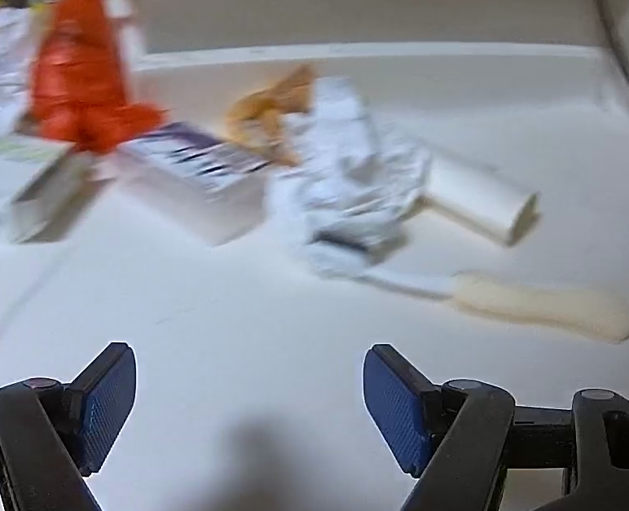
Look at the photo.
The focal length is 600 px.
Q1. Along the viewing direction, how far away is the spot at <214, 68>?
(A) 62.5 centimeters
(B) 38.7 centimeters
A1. B

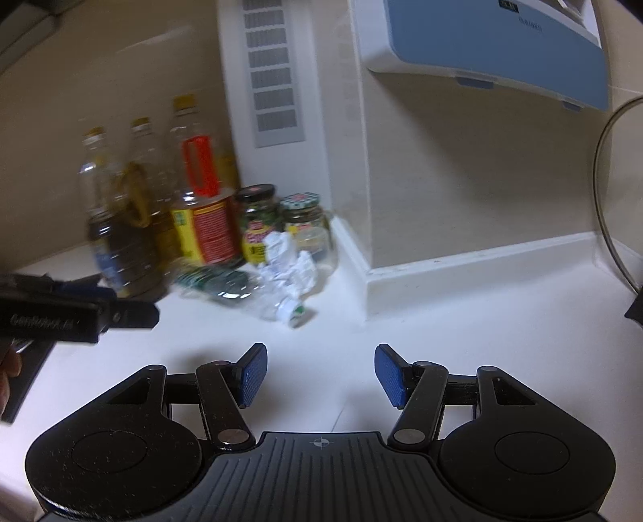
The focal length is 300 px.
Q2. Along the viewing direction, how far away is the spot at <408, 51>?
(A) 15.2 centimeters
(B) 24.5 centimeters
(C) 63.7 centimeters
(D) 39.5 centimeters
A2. A

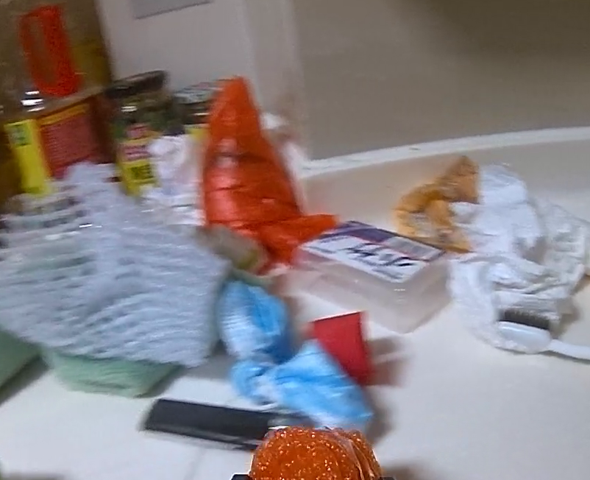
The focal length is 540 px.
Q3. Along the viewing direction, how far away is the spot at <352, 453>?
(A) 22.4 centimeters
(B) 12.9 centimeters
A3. B

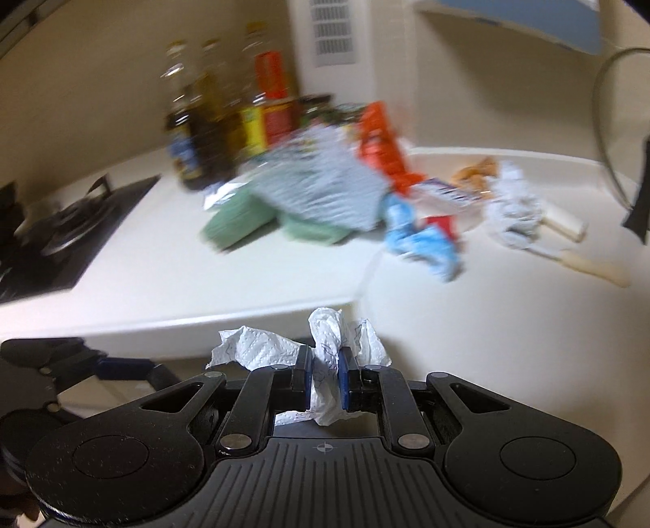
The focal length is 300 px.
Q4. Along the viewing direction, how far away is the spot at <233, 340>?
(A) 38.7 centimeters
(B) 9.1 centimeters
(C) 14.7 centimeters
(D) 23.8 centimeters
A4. C

